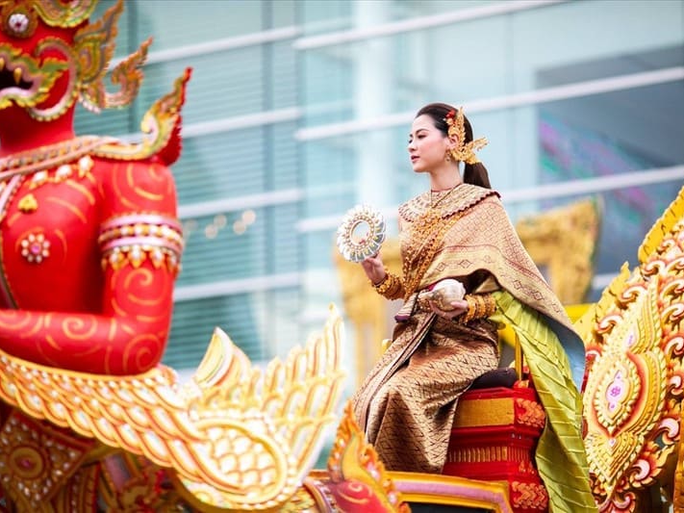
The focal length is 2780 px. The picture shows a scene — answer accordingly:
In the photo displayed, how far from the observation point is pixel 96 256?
6.00 m

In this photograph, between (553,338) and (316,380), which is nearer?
(316,380)

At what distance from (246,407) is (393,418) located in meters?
1.99

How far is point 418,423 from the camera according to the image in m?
7.91

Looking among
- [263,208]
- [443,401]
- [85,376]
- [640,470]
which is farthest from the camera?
[263,208]

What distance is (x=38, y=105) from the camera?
6.07 meters

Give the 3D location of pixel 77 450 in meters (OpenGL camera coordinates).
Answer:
(-0.55, -0.41, -5.80)

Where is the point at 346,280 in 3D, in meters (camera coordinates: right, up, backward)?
(0.04, -0.19, -22.45)

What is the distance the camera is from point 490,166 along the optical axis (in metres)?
22.1

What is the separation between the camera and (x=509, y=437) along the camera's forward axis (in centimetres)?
801

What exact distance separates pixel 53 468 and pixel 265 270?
1723 cm

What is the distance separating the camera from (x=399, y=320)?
8.68 m

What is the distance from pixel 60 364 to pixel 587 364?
4867 mm

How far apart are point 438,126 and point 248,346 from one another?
14175 millimetres

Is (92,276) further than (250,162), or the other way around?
(250,162)

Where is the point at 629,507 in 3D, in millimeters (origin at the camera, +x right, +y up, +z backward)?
(993, -866, -9581)

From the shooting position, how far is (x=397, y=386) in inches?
317

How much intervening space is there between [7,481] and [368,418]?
7.90 ft

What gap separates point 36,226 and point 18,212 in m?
0.06

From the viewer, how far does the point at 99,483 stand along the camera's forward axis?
5.86 m

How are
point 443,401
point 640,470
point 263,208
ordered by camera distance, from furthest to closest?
point 263,208
point 640,470
point 443,401

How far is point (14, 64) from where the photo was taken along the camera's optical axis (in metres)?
6.01

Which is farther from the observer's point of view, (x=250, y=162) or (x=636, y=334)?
(x=250, y=162)
